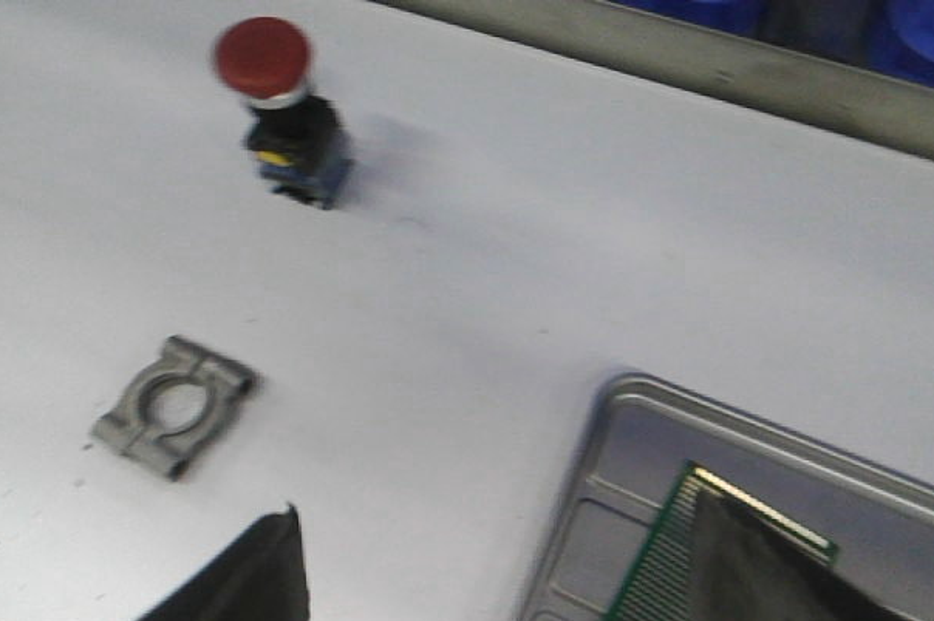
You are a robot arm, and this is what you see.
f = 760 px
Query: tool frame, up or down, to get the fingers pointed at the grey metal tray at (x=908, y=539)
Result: The gripper should go down.
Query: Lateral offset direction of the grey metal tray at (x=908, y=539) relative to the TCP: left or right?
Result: Right, that's it.
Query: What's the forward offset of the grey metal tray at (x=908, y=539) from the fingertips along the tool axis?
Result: 14.4 centimeters more.
